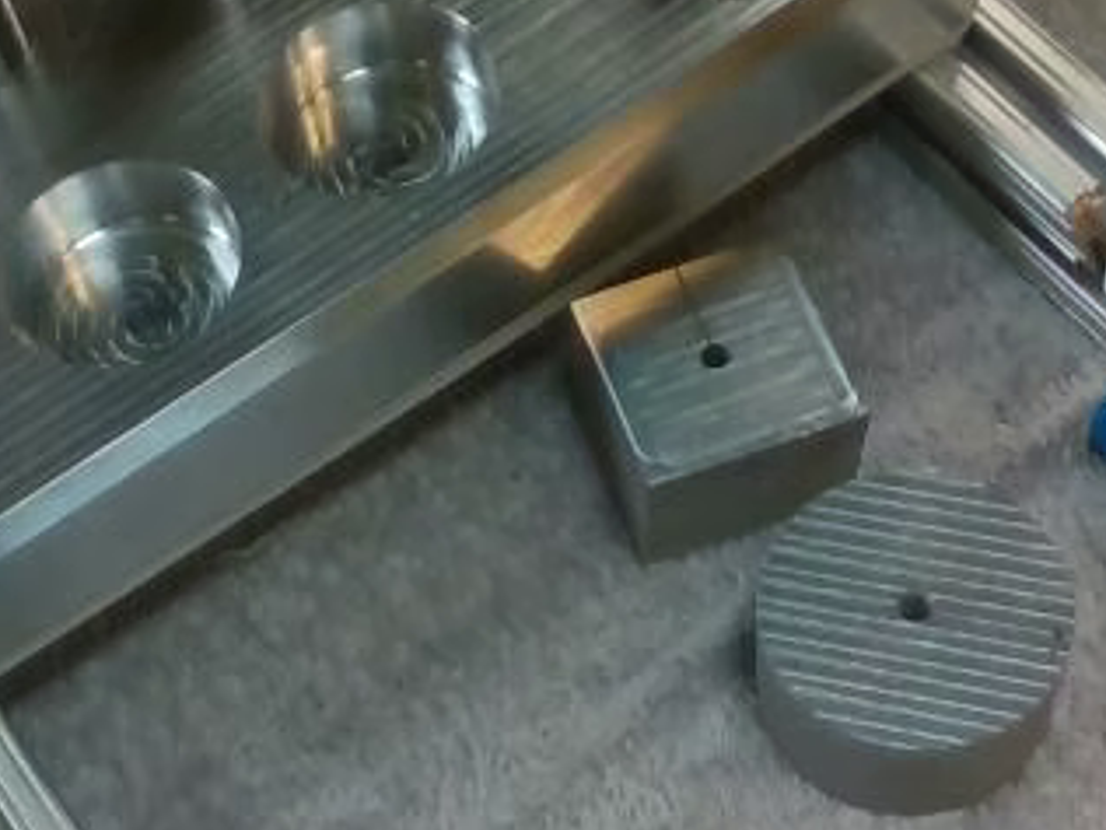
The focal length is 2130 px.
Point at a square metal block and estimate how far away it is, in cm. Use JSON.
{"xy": [719, 390], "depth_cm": 35.7}
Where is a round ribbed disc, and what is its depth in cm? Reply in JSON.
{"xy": [911, 635], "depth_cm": 33.4}
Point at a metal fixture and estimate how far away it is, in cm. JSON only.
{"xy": [173, 204], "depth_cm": 35.6}
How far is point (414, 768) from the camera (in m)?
0.366
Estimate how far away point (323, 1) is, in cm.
36.8
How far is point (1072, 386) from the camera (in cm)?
37.4
